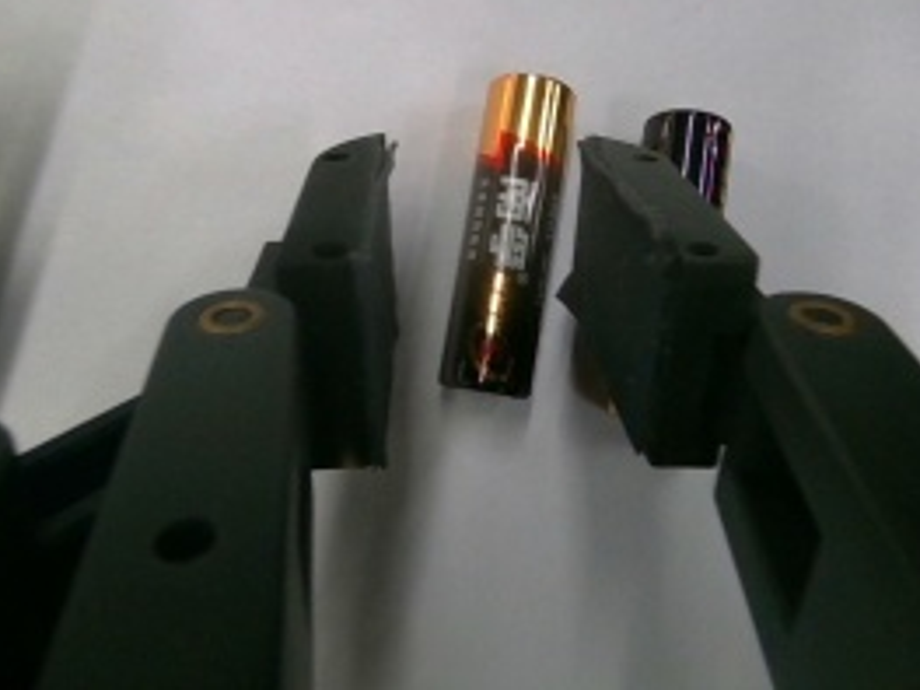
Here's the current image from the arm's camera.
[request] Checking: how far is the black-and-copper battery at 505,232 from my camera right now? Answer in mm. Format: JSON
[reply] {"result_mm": 113}
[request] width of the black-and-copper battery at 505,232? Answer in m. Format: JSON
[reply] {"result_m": 0.013}
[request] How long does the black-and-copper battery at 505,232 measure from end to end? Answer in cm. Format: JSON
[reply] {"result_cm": 4.9}
